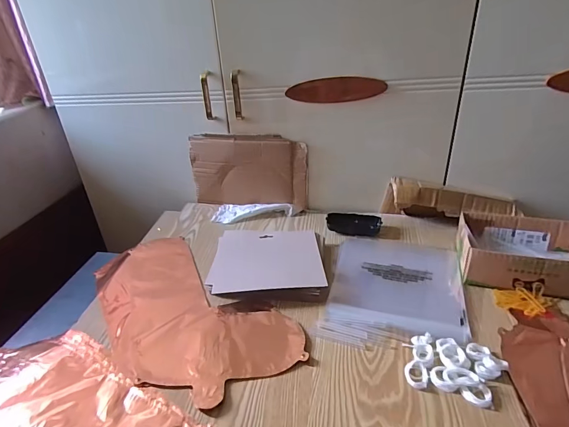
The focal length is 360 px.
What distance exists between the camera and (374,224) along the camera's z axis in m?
0.802

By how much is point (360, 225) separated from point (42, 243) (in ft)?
3.030

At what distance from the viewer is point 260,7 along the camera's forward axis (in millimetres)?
696

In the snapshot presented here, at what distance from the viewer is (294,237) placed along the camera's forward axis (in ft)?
2.431

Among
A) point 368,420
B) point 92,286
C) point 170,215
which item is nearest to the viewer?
point 368,420

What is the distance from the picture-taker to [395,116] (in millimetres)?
764

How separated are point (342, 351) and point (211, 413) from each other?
0.655 ft

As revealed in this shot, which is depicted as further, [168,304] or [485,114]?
[485,114]

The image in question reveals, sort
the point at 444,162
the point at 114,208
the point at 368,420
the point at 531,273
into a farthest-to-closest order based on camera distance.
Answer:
the point at 114,208, the point at 444,162, the point at 531,273, the point at 368,420

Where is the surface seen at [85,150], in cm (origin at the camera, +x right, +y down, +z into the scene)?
(-59.1, -18.6, 103.2)

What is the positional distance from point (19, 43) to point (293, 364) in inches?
45.92

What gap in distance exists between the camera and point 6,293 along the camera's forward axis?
2.944 ft

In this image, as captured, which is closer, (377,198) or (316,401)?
(316,401)

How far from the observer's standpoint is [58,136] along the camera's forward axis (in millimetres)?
1116

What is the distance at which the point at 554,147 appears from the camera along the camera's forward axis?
76.7cm

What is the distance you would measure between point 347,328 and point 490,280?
0.256 meters

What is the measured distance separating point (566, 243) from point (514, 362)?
0.295m

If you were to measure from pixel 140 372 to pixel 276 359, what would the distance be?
0.196 m

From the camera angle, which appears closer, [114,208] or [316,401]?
[316,401]

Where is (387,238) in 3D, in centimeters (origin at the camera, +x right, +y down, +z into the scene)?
(21.2, 5.2, 78.5)

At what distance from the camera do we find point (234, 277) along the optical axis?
0.657 m

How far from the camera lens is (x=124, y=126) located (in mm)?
1109

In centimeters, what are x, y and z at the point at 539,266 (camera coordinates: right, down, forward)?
(38.8, 8.1, 59.9)
